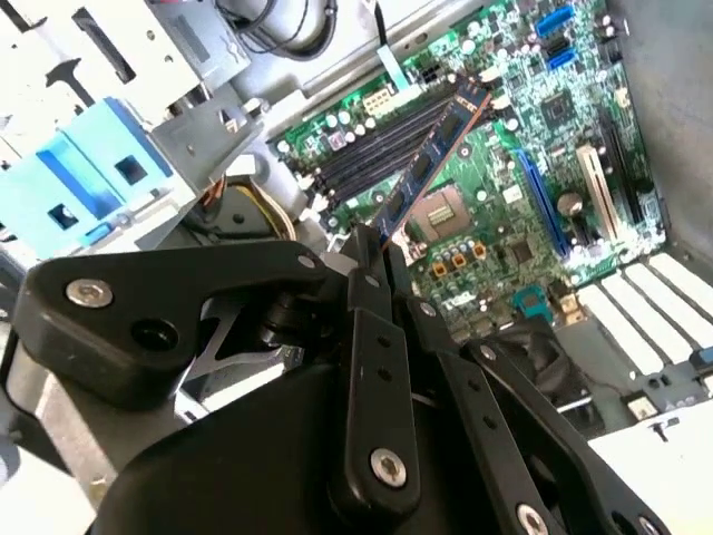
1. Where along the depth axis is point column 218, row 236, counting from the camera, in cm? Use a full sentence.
Along the camera's viewing axis, point column 218, row 236 is 38.4 cm out.
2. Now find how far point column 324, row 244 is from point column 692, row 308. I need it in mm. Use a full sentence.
Taking depth into account, point column 692, row 308 and point column 324, row 244 are 285 mm apart.
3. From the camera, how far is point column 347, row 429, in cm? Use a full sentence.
From where the picture was taken, point column 347, row 429 is about 6.5 cm away.
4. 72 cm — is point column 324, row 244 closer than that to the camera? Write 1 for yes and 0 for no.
1
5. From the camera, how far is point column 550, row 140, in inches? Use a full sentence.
Measured from the camera, point column 550, row 140 is 13.2 in away.
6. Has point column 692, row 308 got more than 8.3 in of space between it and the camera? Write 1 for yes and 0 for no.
1
